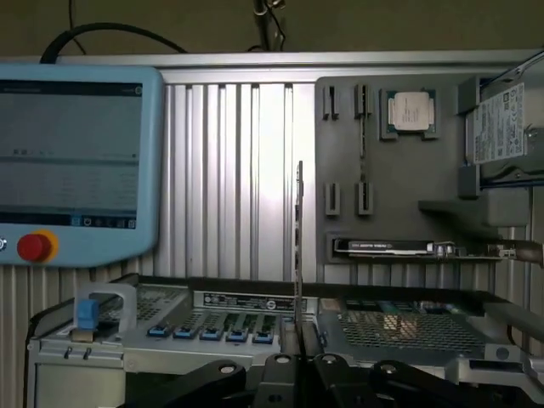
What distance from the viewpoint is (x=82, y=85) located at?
1.235 ft

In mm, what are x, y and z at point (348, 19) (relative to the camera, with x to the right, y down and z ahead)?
(292, -711, 1248)

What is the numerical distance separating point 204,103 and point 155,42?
3.545 feet

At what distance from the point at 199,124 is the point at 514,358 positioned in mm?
371

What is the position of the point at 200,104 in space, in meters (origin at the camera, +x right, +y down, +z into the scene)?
(-0.085, -0.125, 0.401)

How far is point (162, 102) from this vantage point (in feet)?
1.256

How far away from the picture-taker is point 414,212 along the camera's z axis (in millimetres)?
383

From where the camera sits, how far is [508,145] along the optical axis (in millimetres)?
299

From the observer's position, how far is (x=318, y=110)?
1.273 feet

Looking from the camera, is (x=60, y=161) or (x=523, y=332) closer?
(x=523, y=332)

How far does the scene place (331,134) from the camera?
385mm

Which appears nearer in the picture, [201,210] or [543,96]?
[543,96]

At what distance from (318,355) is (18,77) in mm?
451

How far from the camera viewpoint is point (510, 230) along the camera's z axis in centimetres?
38.4

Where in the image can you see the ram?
[298,246]

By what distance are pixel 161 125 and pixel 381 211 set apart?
0.887 ft

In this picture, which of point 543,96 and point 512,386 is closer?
point 512,386

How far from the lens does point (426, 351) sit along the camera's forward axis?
9.71 inches
